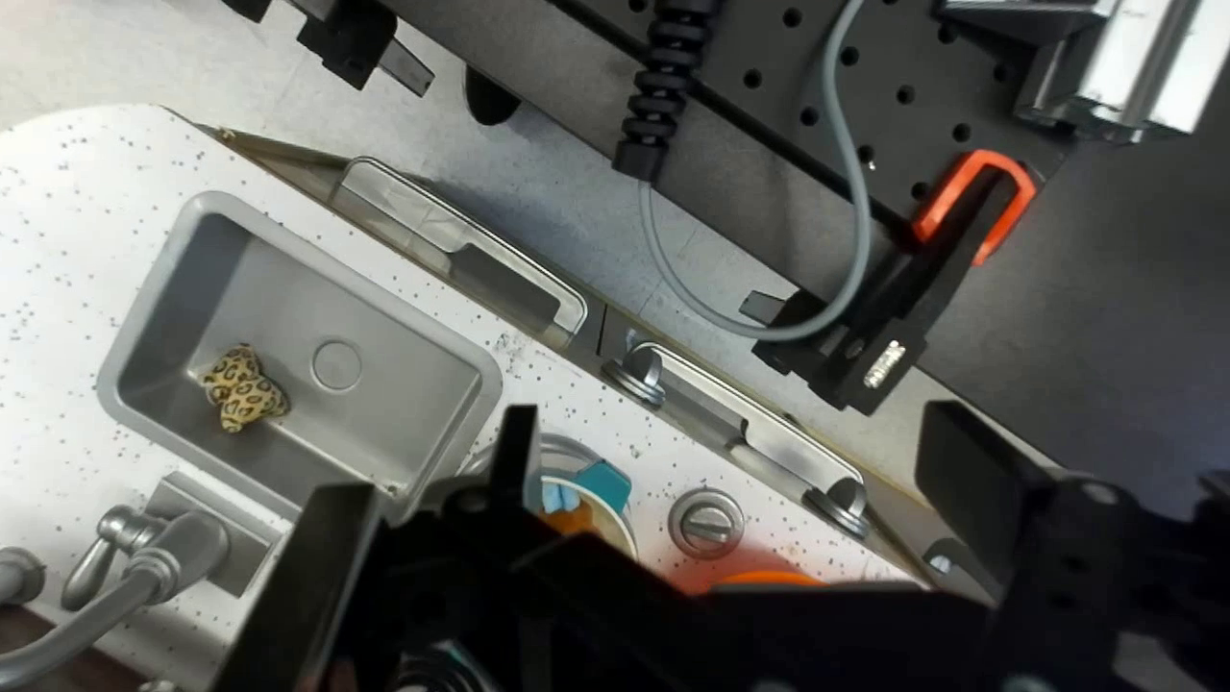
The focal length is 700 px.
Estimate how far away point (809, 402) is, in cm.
107.6
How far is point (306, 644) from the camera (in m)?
0.077
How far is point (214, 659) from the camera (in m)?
0.542
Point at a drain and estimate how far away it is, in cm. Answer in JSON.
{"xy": [334, 361], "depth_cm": 57.1}
